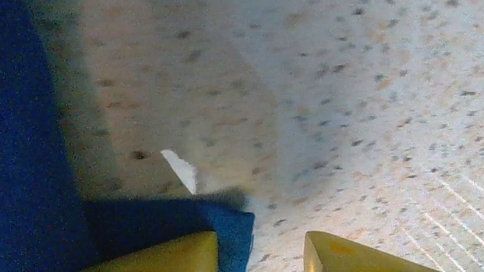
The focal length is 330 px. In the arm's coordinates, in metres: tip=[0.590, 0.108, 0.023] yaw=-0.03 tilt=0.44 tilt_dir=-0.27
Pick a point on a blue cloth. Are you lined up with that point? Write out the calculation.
Blue cloth: at (39, 241)
Where the gripper would land: (253, 233)
Offset right in the picture ≈ -0.049 m
Offset up in the picture ≈ 0.023 m (measured parallel to the ground, though from here the point appears below the landing spot)
Picture right, in the arm's axes = (cos(yaw), sin(yaw)) = (cos(-0.03), sin(-0.03)) = (1.000, -0.030)
Picture up, in the arm's axes = (-sin(yaw), cos(yaw)) = (0.030, 1.000)
Move = offset right × picture right + offset up × picture up = -0.049 × (1.000, -0.030) + 0.023 × (0.030, 1.000) = (-0.048, 0.024) m
New position = tip + move = (0.590, 0.108) + (-0.048, 0.024) = (0.542, 0.132) m
Length of the move = √((-0.048)² + 0.024²) = 0.054 m
Lined up (within 0.02 m)? 0.054 ≥ 0.02, so no
